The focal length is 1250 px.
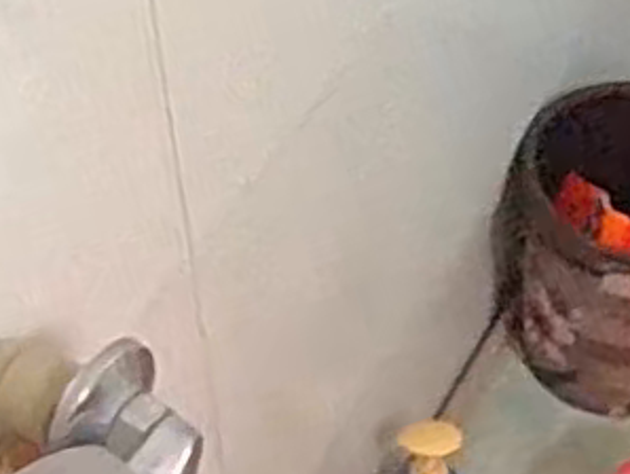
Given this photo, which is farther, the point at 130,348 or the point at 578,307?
the point at 578,307

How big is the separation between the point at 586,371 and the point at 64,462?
1022mm

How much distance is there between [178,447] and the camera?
503mm

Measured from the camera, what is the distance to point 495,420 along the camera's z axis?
1409 mm

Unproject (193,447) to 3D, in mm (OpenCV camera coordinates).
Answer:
(-49, 84, 501)

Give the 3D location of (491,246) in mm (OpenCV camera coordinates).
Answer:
(207, 11, 1461)

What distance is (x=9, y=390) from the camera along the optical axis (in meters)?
0.525

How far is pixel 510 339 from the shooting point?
145.9 cm

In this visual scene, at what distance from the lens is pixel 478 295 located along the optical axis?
4.958 feet

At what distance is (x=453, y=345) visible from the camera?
4.886 ft

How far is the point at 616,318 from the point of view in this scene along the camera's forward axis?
1.266m

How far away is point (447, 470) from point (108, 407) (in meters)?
0.782

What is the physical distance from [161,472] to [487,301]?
3.464 feet

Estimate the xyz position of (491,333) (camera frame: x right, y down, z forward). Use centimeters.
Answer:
(21.1, 11.5, 148.7)

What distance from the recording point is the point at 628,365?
1.329m

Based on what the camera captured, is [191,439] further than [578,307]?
No

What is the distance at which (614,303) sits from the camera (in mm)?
1254

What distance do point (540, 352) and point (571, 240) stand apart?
183 millimetres

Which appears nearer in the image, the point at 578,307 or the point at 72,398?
the point at 72,398

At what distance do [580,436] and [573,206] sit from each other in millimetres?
261

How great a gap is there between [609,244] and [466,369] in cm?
29.8
